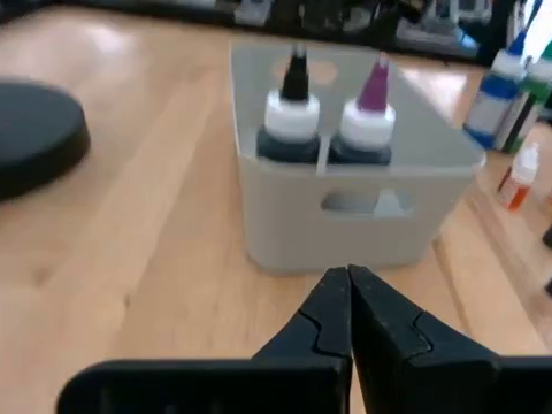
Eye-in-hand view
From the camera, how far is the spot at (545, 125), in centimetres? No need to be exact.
45 cm
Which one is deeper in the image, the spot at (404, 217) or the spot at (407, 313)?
the spot at (404, 217)
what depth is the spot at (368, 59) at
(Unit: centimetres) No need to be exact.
32 cm
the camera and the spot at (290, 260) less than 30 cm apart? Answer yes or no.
yes
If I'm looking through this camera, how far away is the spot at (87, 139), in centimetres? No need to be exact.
31 cm
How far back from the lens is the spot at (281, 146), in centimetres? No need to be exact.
19 cm
